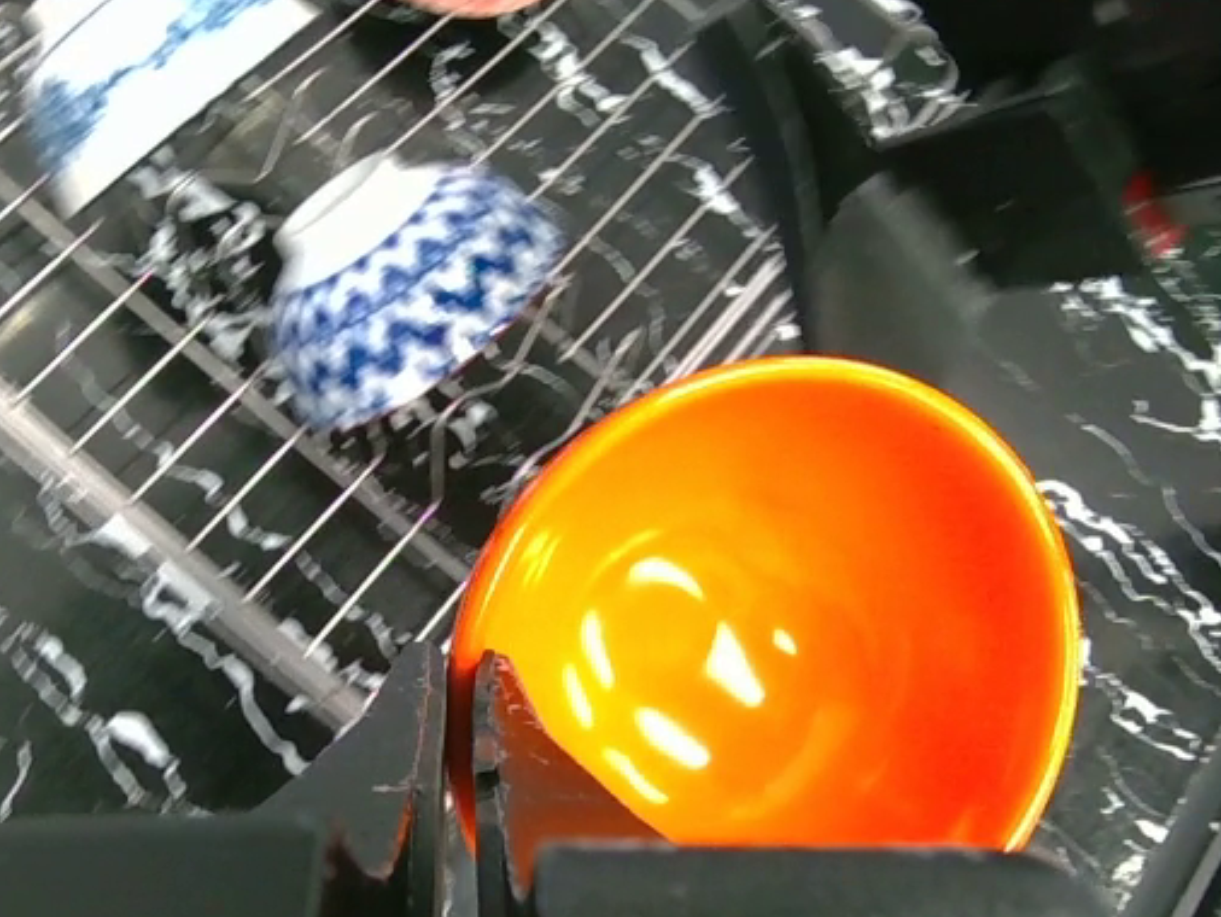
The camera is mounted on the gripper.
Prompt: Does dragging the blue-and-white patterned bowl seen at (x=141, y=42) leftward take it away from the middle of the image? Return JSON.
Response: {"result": "yes"}

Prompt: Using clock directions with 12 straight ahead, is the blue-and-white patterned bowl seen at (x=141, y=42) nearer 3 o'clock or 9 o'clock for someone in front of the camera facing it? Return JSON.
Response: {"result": "3 o'clock"}

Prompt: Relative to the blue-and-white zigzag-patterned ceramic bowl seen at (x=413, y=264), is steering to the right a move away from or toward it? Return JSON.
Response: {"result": "away from"}

